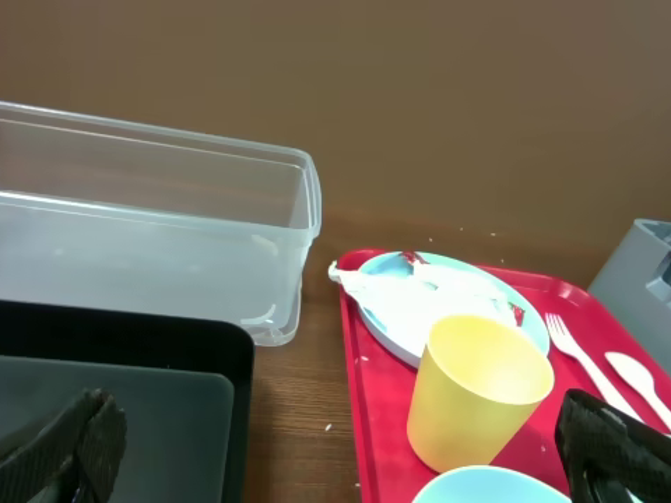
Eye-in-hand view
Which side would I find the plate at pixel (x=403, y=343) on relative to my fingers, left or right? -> right
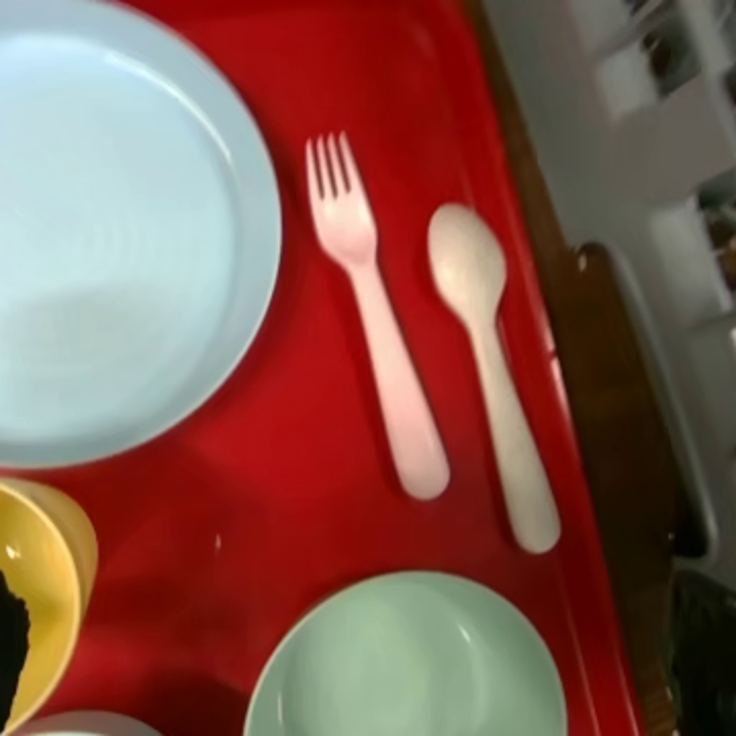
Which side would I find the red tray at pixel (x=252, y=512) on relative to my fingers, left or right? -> left
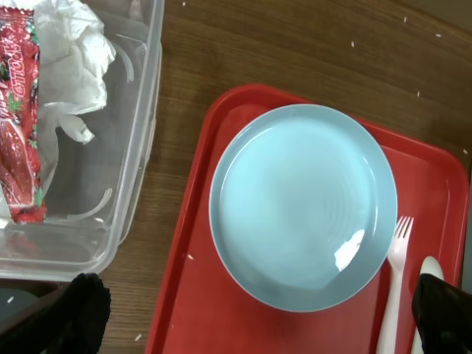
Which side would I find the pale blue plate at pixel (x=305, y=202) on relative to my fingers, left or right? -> right
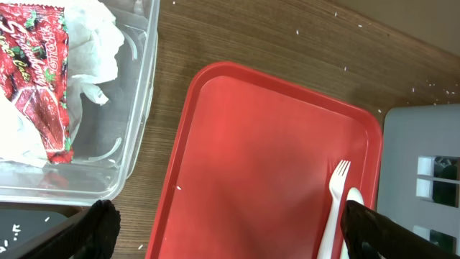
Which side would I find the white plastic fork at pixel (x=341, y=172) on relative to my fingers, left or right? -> right
